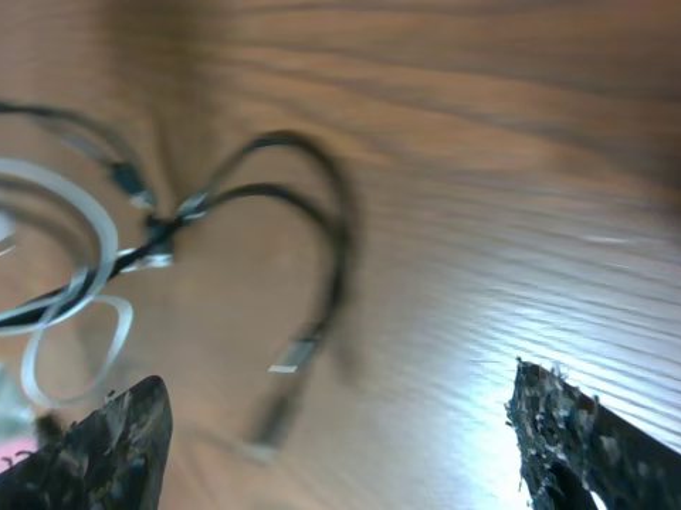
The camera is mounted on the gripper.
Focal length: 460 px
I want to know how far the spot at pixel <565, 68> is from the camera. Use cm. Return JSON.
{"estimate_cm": 13.2}
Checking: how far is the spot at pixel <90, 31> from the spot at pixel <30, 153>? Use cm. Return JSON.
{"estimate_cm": 21.9}
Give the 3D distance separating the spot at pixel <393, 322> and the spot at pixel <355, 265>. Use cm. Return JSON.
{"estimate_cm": 2.9}
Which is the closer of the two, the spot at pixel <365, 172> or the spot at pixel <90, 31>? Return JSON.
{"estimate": "spot at pixel <365, 172>"}
